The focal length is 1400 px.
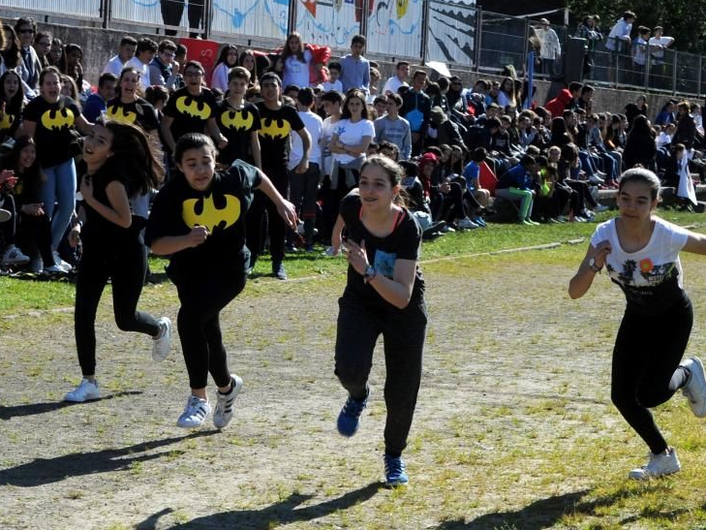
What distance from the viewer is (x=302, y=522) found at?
614 centimetres

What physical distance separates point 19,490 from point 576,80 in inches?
1033

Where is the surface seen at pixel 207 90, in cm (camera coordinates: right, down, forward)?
(-148, -177, 1417)

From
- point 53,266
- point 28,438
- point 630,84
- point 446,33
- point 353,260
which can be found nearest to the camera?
point 353,260

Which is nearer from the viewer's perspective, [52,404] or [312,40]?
[52,404]

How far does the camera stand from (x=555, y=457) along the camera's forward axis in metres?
7.44

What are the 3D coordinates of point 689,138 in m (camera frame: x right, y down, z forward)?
(7.65, -2.89, 31.94)

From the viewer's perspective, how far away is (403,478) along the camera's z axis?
6802 millimetres

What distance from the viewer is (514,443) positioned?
305 inches

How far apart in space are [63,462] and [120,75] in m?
8.25

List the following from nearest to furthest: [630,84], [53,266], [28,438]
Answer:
[28,438] < [53,266] < [630,84]

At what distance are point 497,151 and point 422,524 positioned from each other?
17014 mm

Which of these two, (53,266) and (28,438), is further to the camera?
(53,266)

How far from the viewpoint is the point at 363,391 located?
22.9ft

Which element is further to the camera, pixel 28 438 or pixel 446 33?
pixel 446 33

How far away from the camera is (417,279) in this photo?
22.3 ft

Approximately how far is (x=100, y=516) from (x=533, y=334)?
6.34 metres

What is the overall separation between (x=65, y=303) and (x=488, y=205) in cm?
1063

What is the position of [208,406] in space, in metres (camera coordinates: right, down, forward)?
(-0.82, 0.80, 7.95)

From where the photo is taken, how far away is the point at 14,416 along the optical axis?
26.6 feet

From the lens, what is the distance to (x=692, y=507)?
21.4 feet

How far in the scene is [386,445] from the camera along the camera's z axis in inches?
269

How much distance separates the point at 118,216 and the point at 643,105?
78.1 feet
